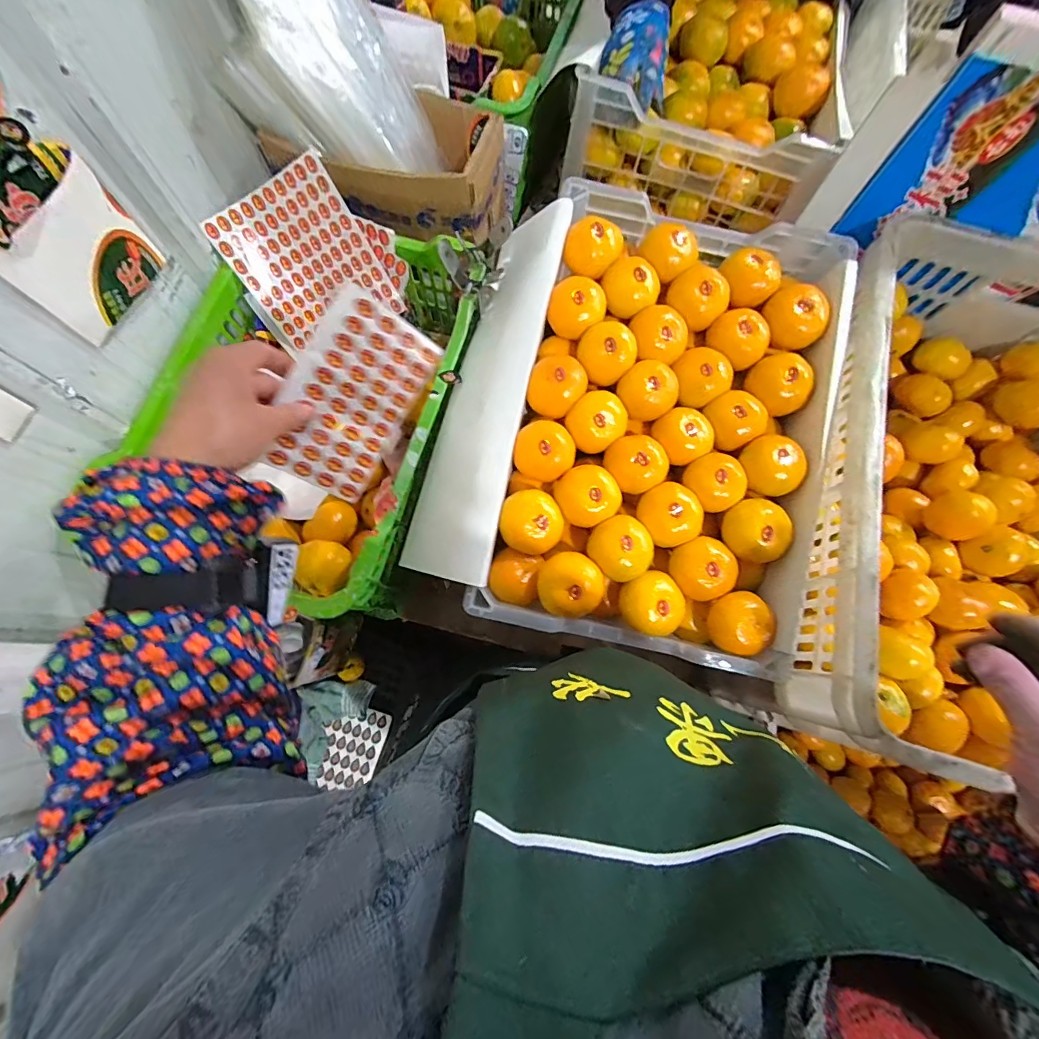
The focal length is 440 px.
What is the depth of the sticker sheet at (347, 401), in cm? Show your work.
Opposite edges: (399, 315), (298, 480)
Actual size ≈ 16.8 cm
Size in the image = √((399 − 298)² + (480 − 315)²) = 193 px
Depth = focal length × actual size / size in the image = 440 × 16.8 / 193 = 38.3 cm
